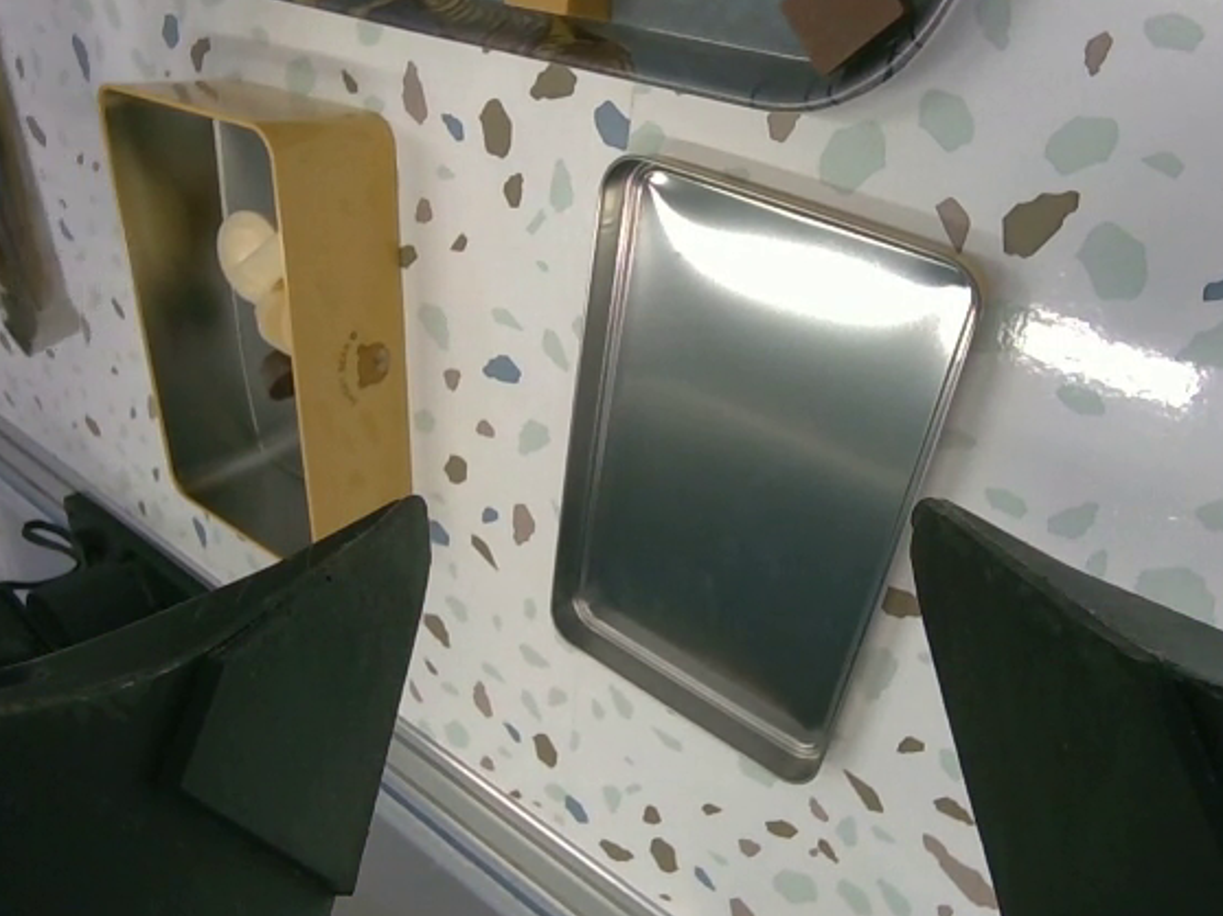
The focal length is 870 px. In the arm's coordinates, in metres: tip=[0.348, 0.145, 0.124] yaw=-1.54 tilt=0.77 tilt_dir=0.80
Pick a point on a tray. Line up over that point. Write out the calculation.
Tray: at (774, 347)
Where the gripper would land: (900, 361)
Offset right in the image ≈ -0.039 m
Offset up in the image ≈ -0.002 m
Image right, in the arm's axes = (cos(yaw), sin(yaw)) = (cos(-1.54), sin(-1.54)) = (0.031, -1.000)
Image up, in the arm's axes = (-sin(yaw), cos(yaw)) = (1.000, 0.031)
Move = offset right * image right + offset up * image up = -0.039 * (0.031, -1.000) + (-0.002) * (1.000, 0.031) = (-0.003, 0.039) m
Target = tip + move = (0.348, 0.145) + (-0.003, 0.039) = (0.345, 0.184) m
Distance to move = sqrt((-0.003)^2 + 0.039^2) = 0.039 m
Lined up already (within 0.02 m)? 0.039 >= 0.02, so no
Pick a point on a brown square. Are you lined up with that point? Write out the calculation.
Brown square: at (847, 5)
Where the gripper would land: (900, 361)
Offset right in the image ≈ -0.011 m
Offset up in the image ≈ 0.088 m
Image right, in the arm's axes = (cos(yaw), sin(yaw)) = (cos(-1.54), sin(-1.54)) = (0.031, -1.000)
Image up, in the arm's axes = (-sin(yaw), cos(yaw)) = (1.000, 0.031)
Move = offset right * image right + offset up * image up = -0.011 * (0.031, -1.000) + 0.088 * (1.000, 0.031) = (0.088, 0.014) m
Target = tip + move = (0.348, 0.145) + (0.088, 0.014) = (0.436, 0.159) m
Distance to move = sqrt(0.088^2 + 0.014^2) = 0.089 m
Lined up (within 0.02 m)? 0.089 >= 0.02, so no
